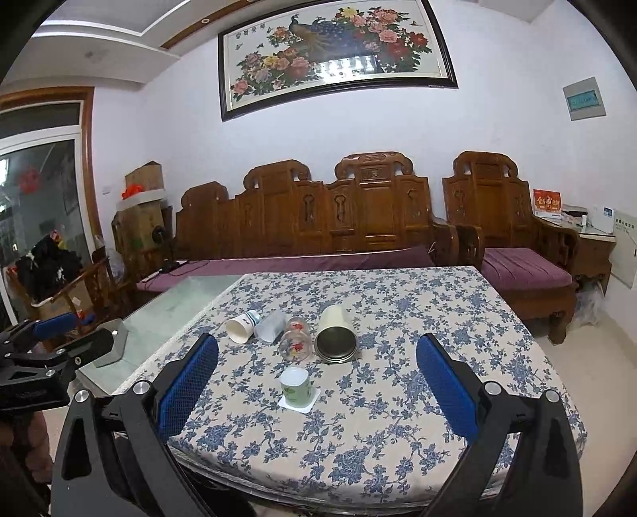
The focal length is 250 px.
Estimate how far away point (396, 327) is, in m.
0.580
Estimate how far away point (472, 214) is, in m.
1.357
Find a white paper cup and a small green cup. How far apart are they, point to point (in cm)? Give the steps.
White paper cup: pixel (242, 326), depth: about 57.8 cm
Small green cup: pixel (295, 384), depth: about 37.0 cm
Gap in the image plane: about 15.6 cm
Depth gap = 57.8 - 37.0 = 20.8 cm
Distance = sqrt(gap in the image plane^2 + depth gap^2) = sqrt(15.6^2 + 20.8^2) = 26.0 cm
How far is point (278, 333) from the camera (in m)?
0.587
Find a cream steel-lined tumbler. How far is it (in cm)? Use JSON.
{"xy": [335, 334], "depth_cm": 50.4}
